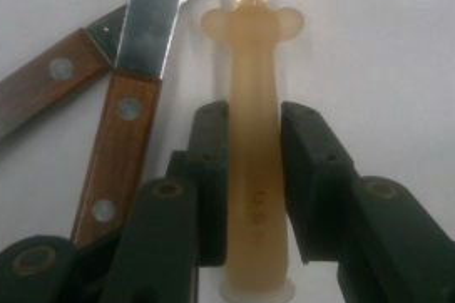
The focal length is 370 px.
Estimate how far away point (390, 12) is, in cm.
11.6
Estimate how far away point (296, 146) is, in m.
0.078
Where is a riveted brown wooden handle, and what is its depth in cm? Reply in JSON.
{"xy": [132, 96], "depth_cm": 9.5}
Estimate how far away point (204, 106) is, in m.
0.105
